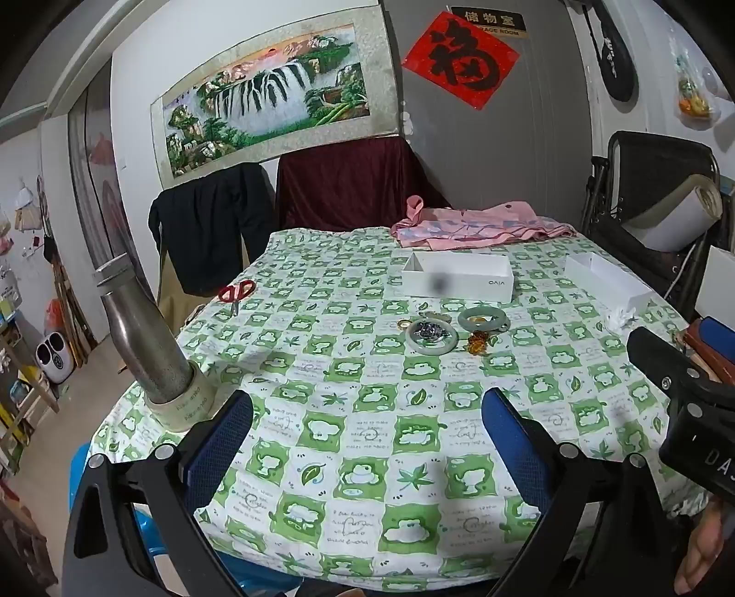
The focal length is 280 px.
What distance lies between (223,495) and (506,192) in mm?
1147

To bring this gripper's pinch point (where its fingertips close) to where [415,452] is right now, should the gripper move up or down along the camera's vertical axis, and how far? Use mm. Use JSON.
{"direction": "down", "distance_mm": 91}

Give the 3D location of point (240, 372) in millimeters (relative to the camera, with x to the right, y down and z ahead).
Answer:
(-165, 77, 332)

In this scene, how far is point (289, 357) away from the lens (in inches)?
14.66

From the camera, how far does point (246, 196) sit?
3.091 ft

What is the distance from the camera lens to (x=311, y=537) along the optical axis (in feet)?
0.55

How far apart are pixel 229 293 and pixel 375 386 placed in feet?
1.43

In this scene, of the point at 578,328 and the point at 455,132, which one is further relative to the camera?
the point at 455,132

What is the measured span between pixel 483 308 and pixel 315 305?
0.28m

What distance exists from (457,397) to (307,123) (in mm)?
1028

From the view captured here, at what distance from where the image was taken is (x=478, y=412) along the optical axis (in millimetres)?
256

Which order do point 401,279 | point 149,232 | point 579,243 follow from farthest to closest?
point 149,232 > point 579,243 > point 401,279

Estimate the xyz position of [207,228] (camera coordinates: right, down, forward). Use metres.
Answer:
(-0.627, -0.325, 0.935)

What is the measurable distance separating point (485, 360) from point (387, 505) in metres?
0.21

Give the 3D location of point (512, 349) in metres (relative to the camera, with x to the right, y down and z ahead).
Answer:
(0.184, 0.047, 0.328)

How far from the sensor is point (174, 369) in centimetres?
26.1

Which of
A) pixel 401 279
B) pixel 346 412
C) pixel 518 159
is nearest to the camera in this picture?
pixel 346 412

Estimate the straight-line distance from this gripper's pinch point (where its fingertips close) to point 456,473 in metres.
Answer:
0.15

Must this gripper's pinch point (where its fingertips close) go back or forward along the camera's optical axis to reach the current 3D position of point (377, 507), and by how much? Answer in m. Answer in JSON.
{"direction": "forward", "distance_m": 0.058}

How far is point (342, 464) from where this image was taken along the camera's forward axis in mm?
229

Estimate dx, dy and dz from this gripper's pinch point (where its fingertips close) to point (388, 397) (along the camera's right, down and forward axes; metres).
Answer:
(0.021, 0.056, 0.160)

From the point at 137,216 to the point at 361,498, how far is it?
183.5 centimetres

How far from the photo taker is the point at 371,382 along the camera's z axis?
0.32 metres

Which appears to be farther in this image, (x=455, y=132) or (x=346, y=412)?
(x=455, y=132)

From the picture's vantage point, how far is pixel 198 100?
31.89 inches

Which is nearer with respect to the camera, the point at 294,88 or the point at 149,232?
the point at 294,88

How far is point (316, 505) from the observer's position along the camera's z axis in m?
0.19
